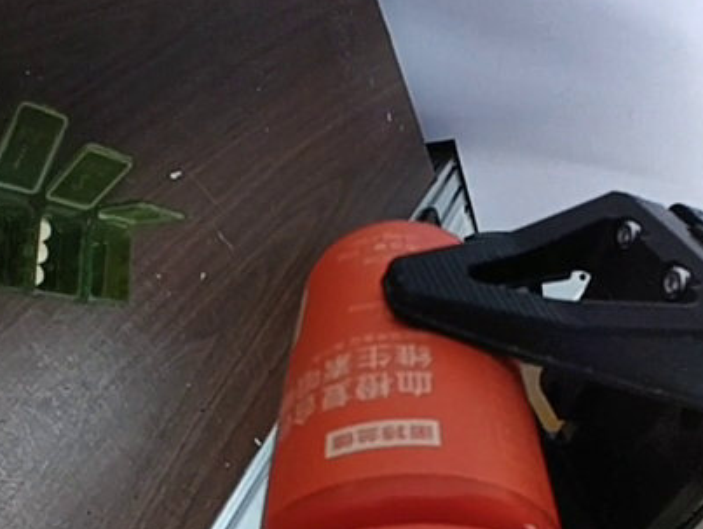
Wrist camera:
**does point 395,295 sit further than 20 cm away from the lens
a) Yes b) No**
b) No

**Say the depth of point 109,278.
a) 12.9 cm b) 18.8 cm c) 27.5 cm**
c) 27.5 cm

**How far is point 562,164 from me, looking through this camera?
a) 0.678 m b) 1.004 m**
a) 0.678 m

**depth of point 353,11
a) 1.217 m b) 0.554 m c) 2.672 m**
b) 0.554 m

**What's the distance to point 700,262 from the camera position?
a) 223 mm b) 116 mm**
b) 116 mm

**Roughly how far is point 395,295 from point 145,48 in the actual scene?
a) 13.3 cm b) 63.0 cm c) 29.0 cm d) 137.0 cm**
c) 29.0 cm

